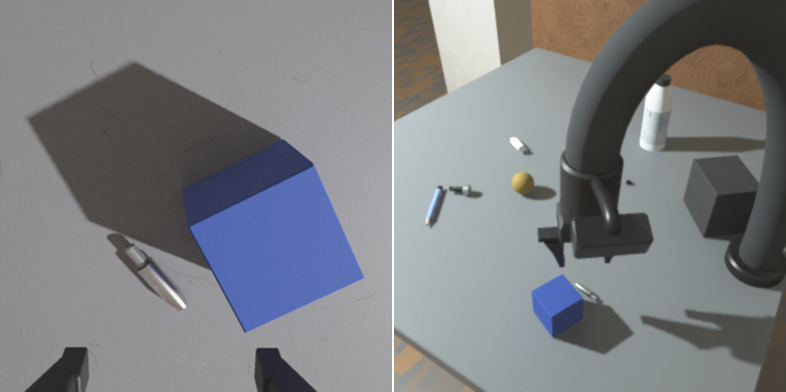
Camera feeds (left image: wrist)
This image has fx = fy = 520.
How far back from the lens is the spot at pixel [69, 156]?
21.9 centimetres
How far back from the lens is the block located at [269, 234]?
18.3 centimetres
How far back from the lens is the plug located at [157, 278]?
22.8 centimetres
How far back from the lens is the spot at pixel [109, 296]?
23.9 centimetres
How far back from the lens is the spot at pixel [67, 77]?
21.0 centimetres
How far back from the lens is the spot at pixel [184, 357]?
25.0 centimetres
